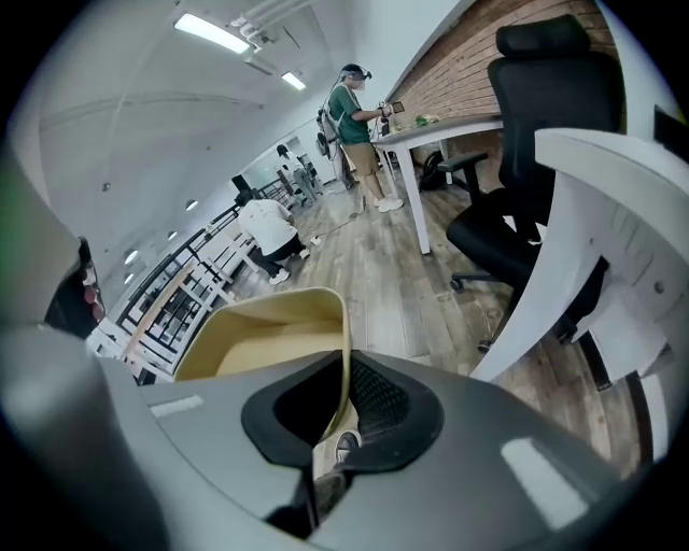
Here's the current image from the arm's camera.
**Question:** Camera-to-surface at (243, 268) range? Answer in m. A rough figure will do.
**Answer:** I'd estimate 2.7 meters.

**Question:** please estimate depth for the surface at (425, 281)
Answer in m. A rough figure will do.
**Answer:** Close to 0.9 meters.

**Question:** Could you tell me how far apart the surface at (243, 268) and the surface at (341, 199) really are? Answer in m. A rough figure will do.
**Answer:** Best guess: 2.3 meters.

